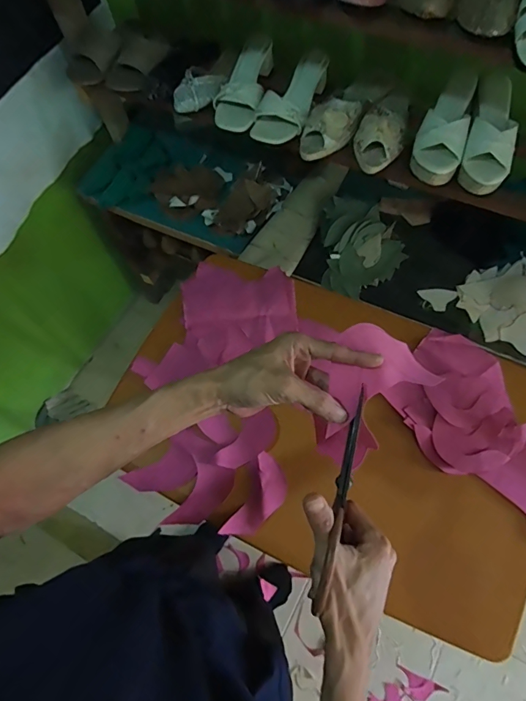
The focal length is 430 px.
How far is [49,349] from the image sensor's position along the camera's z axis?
137.0 centimetres

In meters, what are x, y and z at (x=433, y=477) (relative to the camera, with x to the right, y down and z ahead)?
(0.287, 0.213, 0.715)

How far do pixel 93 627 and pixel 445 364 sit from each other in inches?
26.47

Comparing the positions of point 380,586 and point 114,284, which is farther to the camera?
point 114,284

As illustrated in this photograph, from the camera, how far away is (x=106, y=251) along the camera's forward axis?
1.396 metres

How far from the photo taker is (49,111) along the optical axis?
103.1cm

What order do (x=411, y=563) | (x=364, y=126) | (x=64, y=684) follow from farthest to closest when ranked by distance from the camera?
(x=364, y=126) > (x=411, y=563) > (x=64, y=684)

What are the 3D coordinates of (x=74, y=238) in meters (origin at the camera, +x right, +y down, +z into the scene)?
(-0.555, -0.330, 1.252)

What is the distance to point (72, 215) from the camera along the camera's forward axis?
1219 millimetres

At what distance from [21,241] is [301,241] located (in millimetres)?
722

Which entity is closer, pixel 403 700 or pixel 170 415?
pixel 170 415

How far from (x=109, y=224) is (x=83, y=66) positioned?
464mm

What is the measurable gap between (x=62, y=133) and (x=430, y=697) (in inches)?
69.57

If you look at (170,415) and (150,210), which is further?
(150,210)

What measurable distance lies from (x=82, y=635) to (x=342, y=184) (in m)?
1.046

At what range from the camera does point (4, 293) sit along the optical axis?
1136 millimetres

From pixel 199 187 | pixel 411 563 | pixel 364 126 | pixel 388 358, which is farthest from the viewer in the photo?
pixel 199 187

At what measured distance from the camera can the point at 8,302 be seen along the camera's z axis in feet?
3.814

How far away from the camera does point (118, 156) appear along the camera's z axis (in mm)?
1193

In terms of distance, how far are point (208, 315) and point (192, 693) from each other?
0.601 meters

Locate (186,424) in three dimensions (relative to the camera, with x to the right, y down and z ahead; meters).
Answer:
(-0.075, 0.072, 0.414)

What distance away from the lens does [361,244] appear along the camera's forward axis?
95.7cm

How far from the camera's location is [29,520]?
0.378 meters
